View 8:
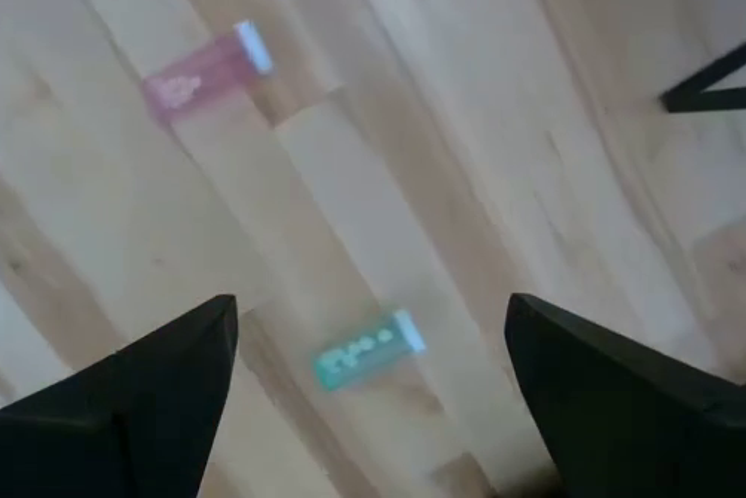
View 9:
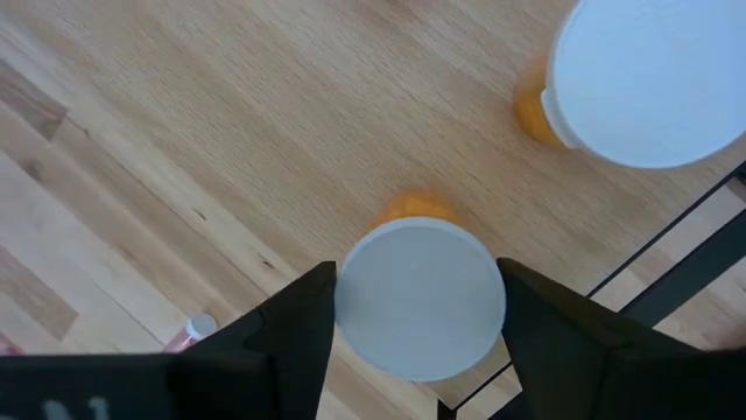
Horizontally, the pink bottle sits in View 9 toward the left.
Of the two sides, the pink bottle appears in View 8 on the left.
